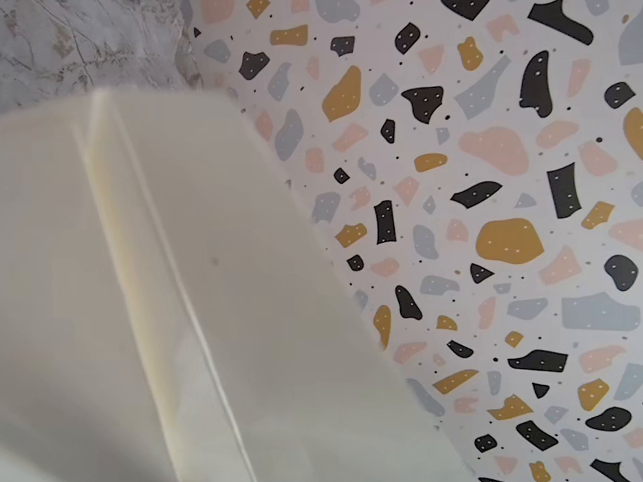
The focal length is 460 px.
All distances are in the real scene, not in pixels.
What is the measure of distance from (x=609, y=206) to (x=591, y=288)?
0.09 metres

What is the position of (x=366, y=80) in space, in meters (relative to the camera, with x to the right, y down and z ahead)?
(0.044, -0.175, 0.601)

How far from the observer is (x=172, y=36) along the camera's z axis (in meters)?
0.56

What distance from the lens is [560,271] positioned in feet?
1.99

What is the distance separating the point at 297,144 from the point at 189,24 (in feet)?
0.71

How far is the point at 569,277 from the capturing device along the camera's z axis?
0.61 meters

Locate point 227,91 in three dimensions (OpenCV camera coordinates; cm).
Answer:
(-13.5, -19.2, 64.4)

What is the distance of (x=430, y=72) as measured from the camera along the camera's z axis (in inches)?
23.00

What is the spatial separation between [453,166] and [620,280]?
0.670ft

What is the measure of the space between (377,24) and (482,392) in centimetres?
45.1

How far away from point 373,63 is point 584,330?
0.37 meters

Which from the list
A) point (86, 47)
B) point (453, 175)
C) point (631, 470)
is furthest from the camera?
point (631, 470)

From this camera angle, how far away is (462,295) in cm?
64.3

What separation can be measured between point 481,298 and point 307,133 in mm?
289

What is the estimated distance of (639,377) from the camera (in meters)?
0.62

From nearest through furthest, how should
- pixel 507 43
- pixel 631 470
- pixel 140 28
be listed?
1. pixel 140 28
2. pixel 507 43
3. pixel 631 470

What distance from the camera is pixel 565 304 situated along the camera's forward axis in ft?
2.02

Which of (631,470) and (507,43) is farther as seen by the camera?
(631,470)

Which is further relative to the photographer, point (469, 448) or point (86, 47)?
point (469, 448)

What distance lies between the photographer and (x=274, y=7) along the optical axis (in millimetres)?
602

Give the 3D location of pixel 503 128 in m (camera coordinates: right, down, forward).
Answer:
(0.183, -0.110, 0.583)

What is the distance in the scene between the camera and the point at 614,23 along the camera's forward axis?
539mm

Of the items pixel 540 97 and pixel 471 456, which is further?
pixel 471 456
